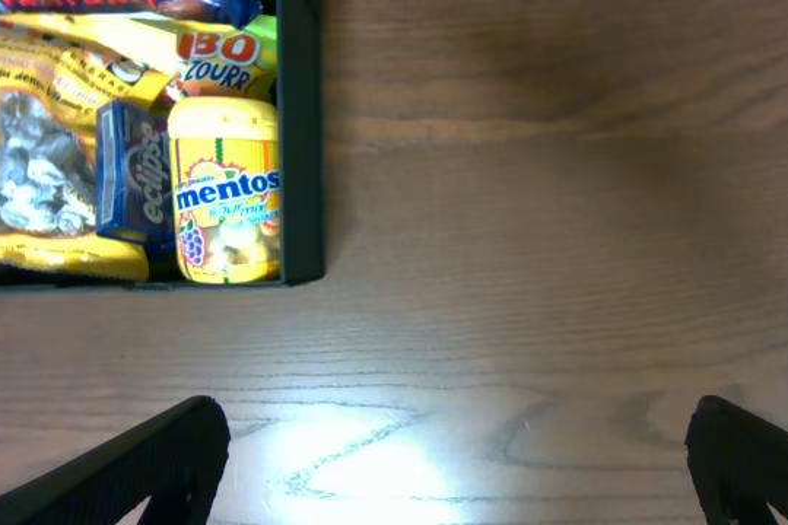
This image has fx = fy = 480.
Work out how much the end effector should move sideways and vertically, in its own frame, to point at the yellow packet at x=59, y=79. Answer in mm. 217 to the left; 55 up
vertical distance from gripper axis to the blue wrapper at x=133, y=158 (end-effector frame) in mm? 15 up
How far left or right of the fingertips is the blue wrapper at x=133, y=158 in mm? 179 to the left
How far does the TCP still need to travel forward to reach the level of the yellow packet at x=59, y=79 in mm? 200
